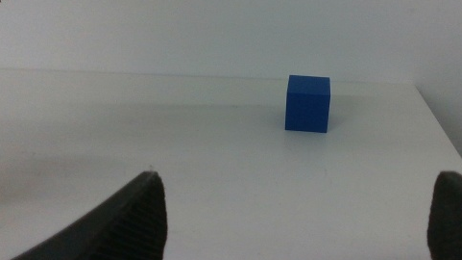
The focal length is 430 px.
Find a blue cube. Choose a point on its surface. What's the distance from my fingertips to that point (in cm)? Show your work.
Where the fingertips would meet: pixel (296, 208), depth: about 11.9 cm
Blue cube: pixel (308, 92), depth: about 49.5 cm
Forward = object depth - fingertip depth = 49.5 - 11.9 = 37.6 cm
Right of the fingertips: about 3.8 cm
Down from the fingertips: about -3.0 cm
Straight-line distance = sqrt(forward^2 + right^2 + down^2) = sqrt(37.6^2 + 3.8^2 + (-3.0)^2) = 37.9 cm
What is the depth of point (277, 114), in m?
0.560
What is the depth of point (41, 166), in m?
0.442
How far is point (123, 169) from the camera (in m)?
0.441
